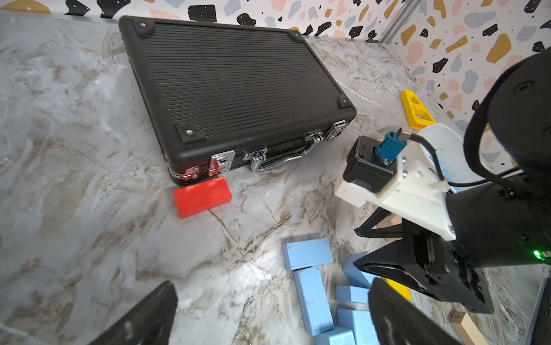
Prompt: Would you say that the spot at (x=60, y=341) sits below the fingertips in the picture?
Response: yes

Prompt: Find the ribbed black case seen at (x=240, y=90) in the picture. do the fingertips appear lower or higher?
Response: lower

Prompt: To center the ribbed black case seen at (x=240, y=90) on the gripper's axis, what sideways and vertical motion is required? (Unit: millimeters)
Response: 42 mm left, then 71 mm up

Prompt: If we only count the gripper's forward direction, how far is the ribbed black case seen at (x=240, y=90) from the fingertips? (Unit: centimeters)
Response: 20.9 cm

